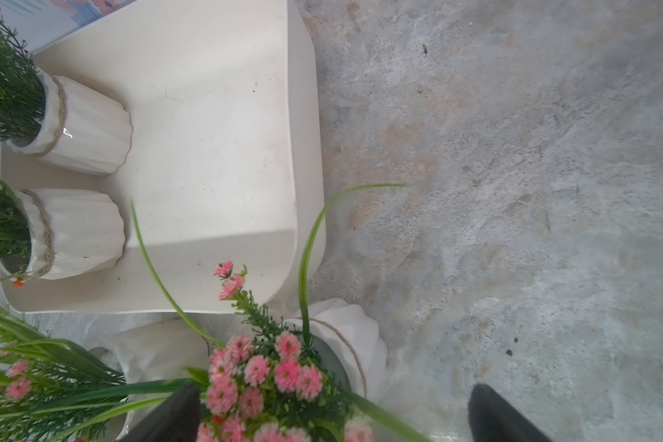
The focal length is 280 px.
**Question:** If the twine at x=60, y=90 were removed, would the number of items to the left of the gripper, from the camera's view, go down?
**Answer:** Yes.

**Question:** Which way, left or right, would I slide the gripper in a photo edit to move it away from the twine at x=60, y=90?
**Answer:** Right.

